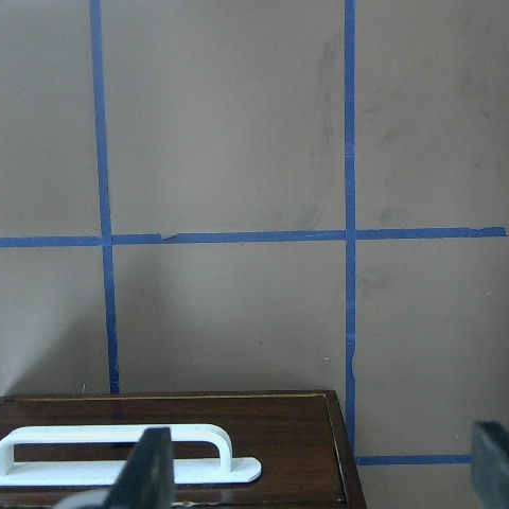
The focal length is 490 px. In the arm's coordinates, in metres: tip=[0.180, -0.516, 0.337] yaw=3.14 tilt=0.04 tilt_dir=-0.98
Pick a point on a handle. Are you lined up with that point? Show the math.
Handle: at (113, 434)
Where the gripper would land: (302, 290)
Gap right in the picture ~ -0.135 m
Gap up in the picture ~ -0.075 m
Picture right, in the arm's axes = (cos(yaw), sin(yaw)) = (cos(3.14), sin(3.14)) = (-1.000, 0.002)
Picture up, in the arm's axes = (-sin(yaw), cos(yaw)) = (-0.002, -1.000)
Move = gap right * picture right + gap up * picture up = -0.135 * (-1.000, 0.002) + (-0.075) * (-0.002, -1.000) = (0.135, 0.075) m
Goal = tip + move = (0.180, -0.516) + (0.135, 0.075) = (0.315, -0.441) m
Distance to move = sqrt(0.135**2 + 0.075**2) = 0.154 m
Lined up (within 0.02 m)? 0.154 >= 0.02, so no
